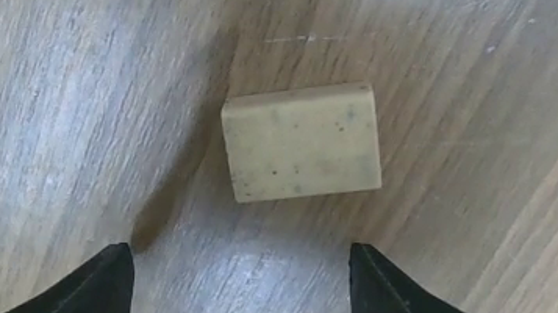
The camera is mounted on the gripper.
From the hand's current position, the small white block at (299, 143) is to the right.
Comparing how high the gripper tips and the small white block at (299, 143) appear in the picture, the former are lower.
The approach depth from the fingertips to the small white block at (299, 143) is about 0.011m.
